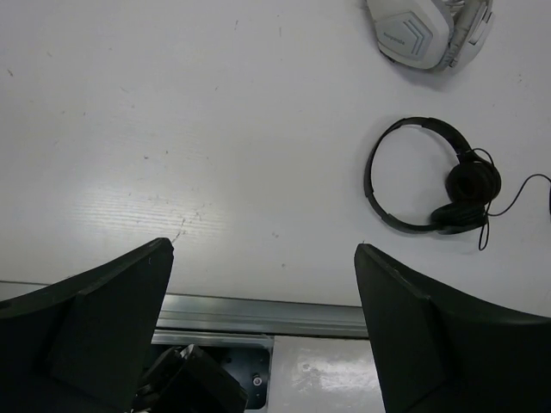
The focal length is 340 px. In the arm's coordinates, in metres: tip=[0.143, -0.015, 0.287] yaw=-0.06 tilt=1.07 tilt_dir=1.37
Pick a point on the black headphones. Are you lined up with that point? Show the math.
Black headphones: at (473, 182)
Going straight down, the gripper lands at: (215, 259)
Offset right in the picture ≈ 0.346 m
Offset up in the picture ≈ 0.109 m
Picture right, in the arm's axes = (cos(yaw), sin(yaw)) = (cos(-0.06), sin(-0.06)) = (0.998, -0.060)
Picture up, in the arm's axes = (-sin(yaw), cos(yaw)) = (0.060, 0.998)
Move = offset right × picture right + offset up × picture up = 0.346 × (0.998, -0.060) + 0.109 × (0.060, 0.998) = (0.352, 0.088) m
Goal = tip + move = (0.143, -0.015) + (0.352, 0.088) = (0.495, 0.073) m
Distance to move = √(0.352² + 0.088²) = 0.363 m
Lined up (within 0.02 m)? 0.363 ≥ 0.02, so no
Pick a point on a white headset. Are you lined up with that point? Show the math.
White headset: at (429, 34)
Going straight down, the gripper lands at: (215, 259)
Offset right in the picture ≈ 0.262 m
Offset up in the picture ≈ 0.297 m
Picture right, in the arm's axes = (cos(yaw), sin(yaw)) = (cos(-0.06), sin(-0.06)) = (0.998, -0.060)
Picture up, in the arm's axes = (-sin(yaw), cos(yaw)) = (0.060, 0.998)
Move = offset right × picture right + offset up × picture up = 0.262 × (0.998, -0.060) + 0.297 × (0.060, 0.998) = (0.279, 0.281) m
Goal = tip + move = (0.143, -0.015) + (0.279, 0.281) = (0.422, 0.266) m
Distance to move = √(0.279² + 0.281²) = 0.396 m
Lined up (within 0.02 m)? 0.396 ≥ 0.02, so no
